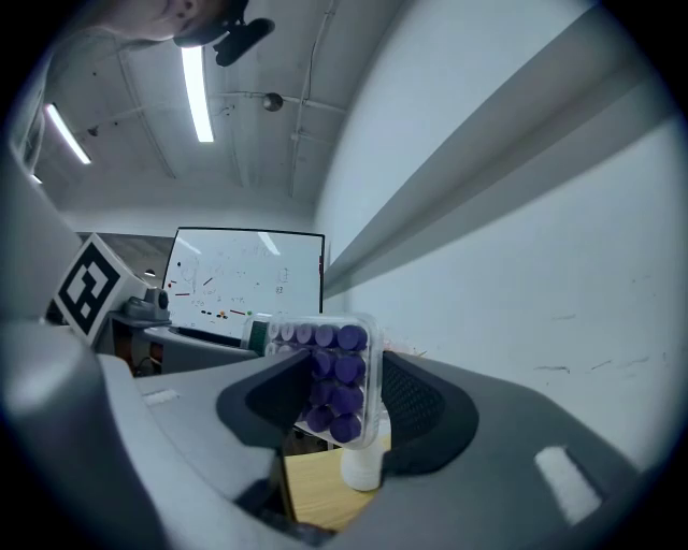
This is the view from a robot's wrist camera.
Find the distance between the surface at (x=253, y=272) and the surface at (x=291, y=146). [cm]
181 cm
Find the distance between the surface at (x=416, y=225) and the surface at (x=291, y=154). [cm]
218 cm
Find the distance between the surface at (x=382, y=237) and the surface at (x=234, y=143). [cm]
229 cm
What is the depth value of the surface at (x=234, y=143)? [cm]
148 cm
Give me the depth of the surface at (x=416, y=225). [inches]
22 in
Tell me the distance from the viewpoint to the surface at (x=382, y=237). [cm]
72 cm
